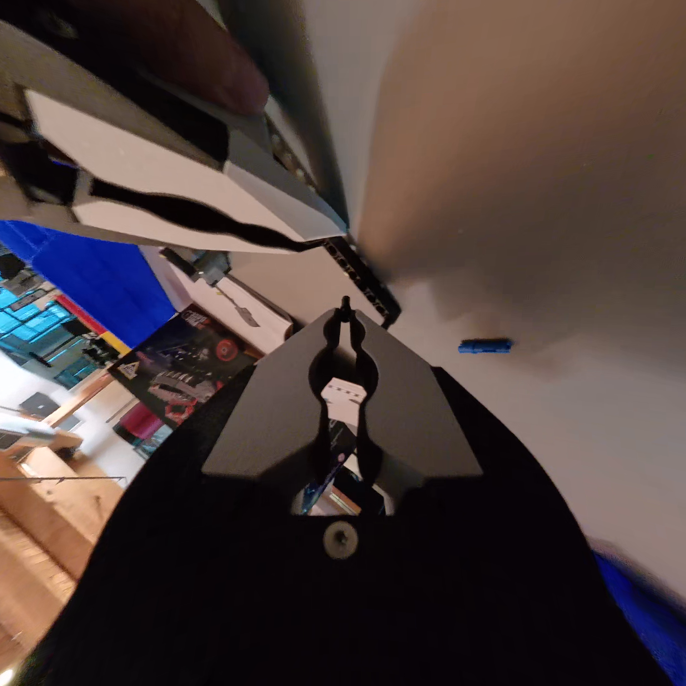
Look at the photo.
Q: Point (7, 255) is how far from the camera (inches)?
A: Roughly 114.0 inches.
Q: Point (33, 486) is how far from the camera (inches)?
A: Roughly 164.8 inches.
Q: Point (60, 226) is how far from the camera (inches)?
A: Roughly 4.6 inches.
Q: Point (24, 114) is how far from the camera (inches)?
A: Roughly 2.7 inches.
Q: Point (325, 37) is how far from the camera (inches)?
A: Roughly 3.5 inches.
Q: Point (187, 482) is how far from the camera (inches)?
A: Roughly 2.5 inches.
